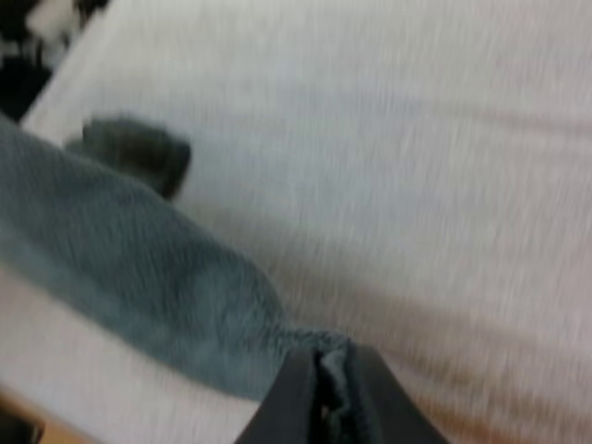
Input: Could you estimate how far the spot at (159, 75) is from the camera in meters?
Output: 0.605
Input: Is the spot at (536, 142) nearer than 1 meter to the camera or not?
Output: yes
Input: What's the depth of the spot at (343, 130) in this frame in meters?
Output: 0.498
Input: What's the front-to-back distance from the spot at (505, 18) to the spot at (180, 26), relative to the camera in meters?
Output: 0.128
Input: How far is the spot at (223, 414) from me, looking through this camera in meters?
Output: 0.430
